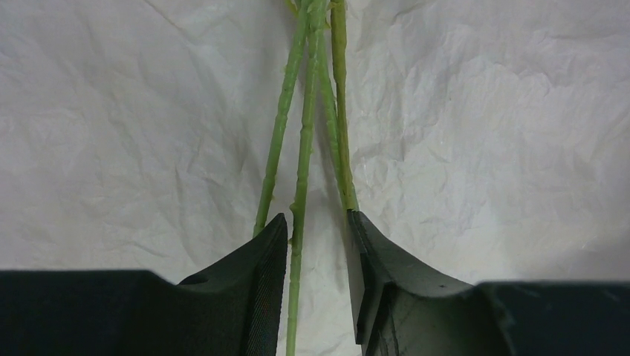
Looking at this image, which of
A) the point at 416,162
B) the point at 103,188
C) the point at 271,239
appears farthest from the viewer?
the point at 416,162

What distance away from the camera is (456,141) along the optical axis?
170 mm

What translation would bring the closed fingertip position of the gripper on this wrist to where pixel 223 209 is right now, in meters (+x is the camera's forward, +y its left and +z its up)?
(0.011, 0.048, 0.004)

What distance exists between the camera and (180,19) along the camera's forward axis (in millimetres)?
136

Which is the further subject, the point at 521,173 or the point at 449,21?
the point at 521,173

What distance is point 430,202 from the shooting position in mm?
179

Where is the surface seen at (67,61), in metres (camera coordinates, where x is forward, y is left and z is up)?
(0.131, 0.105, 0.049)

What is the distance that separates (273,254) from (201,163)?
7.4 cm

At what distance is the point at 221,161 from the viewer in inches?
6.06

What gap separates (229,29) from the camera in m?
0.141

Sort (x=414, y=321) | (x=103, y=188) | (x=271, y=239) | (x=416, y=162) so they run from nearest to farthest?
(x=414, y=321)
(x=271, y=239)
(x=103, y=188)
(x=416, y=162)

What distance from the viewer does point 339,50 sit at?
0.495 ft

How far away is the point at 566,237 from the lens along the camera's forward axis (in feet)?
0.647

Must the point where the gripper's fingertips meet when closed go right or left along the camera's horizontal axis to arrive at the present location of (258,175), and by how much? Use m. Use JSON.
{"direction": "left", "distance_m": 0.031}

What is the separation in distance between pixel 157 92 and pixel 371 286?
124 mm

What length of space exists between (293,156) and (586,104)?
15.7 centimetres

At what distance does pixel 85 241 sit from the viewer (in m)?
0.151

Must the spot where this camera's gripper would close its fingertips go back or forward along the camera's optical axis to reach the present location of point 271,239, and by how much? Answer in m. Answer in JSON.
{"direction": "back", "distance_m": 0.041}

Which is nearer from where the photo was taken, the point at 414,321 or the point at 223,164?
the point at 414,321

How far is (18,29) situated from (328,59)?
126 mm

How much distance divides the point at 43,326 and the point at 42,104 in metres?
0.144

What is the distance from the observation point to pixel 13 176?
0.138 metres

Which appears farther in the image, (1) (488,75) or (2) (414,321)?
(1) (488,75)

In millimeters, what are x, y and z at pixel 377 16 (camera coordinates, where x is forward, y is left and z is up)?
(151, -27, 76)

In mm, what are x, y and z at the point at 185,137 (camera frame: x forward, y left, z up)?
(148, 62, 19)

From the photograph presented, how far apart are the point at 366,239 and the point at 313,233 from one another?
0.069 m

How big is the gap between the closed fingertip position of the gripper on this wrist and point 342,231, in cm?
3.1
